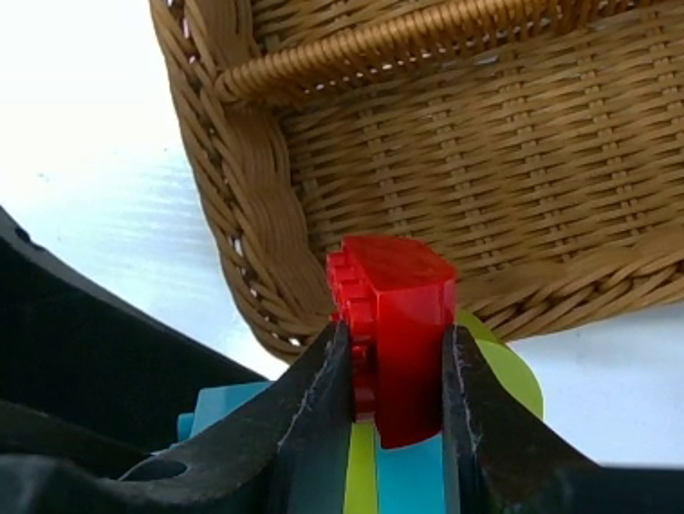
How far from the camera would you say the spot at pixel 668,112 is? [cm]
It's roughly 25.5cm from the lens.
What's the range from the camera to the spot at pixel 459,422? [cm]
9.3cm.
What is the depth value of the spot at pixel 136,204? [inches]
Close to 12.8in.
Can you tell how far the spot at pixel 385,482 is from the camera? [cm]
The depth is 15.6cm.
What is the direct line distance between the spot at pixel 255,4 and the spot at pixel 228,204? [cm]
That's roughly 9.8cm.
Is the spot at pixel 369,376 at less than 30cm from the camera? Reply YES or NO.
YES
